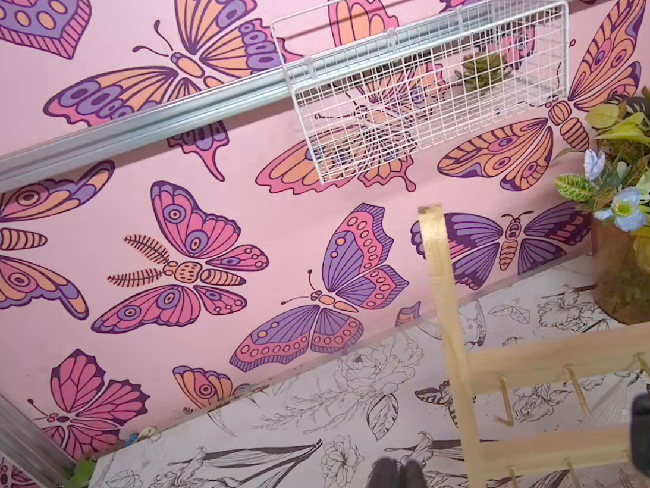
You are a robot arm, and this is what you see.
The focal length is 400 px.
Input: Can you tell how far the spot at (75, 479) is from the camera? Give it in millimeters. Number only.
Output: 671
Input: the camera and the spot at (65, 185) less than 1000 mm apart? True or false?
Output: true
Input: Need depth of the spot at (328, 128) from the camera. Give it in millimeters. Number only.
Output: 537
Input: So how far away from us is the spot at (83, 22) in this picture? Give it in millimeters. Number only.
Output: 465
